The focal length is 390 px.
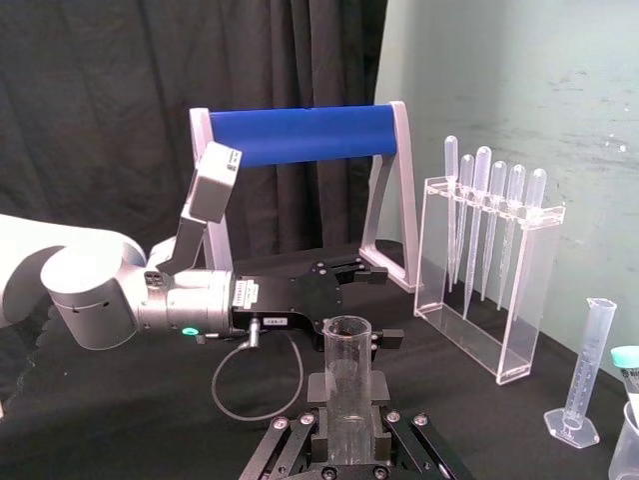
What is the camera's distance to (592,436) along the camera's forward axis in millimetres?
349

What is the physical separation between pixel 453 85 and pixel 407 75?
0.219 meters

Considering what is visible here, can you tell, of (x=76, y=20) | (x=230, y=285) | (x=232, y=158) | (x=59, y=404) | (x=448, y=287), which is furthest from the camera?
(x=76, y=20)

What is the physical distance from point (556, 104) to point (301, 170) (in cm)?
57.2

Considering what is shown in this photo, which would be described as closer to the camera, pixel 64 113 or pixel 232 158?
pixel 232 158

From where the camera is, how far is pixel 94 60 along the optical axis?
3.276 feet

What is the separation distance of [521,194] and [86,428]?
479mm

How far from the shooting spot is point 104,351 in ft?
1.604

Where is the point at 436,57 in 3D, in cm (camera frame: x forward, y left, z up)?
(102.4, -29.7, 49.5)

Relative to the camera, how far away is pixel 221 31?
100.3 centimetres

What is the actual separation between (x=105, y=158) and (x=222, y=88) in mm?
379

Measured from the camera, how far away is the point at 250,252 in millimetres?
1162

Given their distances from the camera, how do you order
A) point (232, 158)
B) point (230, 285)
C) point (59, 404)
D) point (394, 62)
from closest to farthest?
point (232, 158) → point (230, 285) → point (59, 404) → point (394, 62)

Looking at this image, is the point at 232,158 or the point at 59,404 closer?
the point at 232,158

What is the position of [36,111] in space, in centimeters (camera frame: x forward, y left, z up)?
(100.7, 74.2, 34.9)

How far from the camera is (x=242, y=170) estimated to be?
1062 mm

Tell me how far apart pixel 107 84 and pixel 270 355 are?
3.043 ft

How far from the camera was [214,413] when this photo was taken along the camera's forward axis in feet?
1.278

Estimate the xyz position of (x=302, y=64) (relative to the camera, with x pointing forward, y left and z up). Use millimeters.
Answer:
(909, 49, 422)

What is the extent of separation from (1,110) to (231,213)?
615mm

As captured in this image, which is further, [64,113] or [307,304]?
[64,113]

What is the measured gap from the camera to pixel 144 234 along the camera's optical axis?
1179 millimetres

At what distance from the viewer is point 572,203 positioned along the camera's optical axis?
2.370 feet
